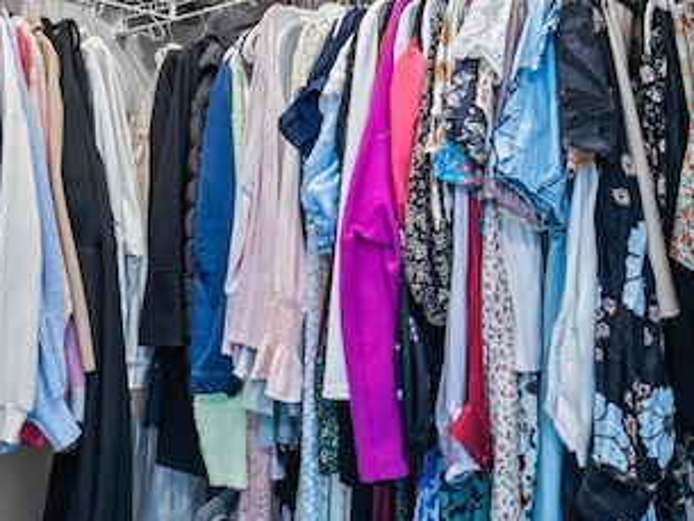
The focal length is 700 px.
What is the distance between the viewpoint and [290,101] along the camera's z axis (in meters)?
1.32

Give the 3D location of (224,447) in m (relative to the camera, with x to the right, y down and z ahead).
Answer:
(-0.24, 0.36, 1.41)

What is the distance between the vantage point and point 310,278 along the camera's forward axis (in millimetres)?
1255

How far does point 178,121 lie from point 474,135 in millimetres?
705

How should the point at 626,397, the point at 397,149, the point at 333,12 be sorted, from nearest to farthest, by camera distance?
the point at 626,397 → the point at 397,149 → the point at 333,12

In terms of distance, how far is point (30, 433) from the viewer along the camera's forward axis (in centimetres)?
132

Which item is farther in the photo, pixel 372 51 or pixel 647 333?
pixel 372 51

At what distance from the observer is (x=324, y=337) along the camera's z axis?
1251 mm

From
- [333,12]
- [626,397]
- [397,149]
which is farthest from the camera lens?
[333,12]

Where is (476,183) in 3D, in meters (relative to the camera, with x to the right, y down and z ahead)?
(0.19, -0.12, 1.03)

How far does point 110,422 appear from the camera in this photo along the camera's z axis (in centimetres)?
138

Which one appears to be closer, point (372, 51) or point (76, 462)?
point (372, 51)

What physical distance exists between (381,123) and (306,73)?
233mm

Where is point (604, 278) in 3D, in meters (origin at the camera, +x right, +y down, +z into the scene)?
(0.35, 0.02, 0.97)

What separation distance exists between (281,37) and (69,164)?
1.57ft

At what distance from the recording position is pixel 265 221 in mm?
1333

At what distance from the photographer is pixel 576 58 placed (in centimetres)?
96

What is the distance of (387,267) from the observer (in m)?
1.16

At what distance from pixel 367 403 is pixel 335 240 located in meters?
0.28

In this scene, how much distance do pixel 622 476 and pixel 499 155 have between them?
0.45 meters

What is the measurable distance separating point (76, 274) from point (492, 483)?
81 cm

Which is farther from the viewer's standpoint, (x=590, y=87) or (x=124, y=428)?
(x=124, y=428)

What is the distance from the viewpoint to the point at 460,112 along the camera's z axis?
1.02m
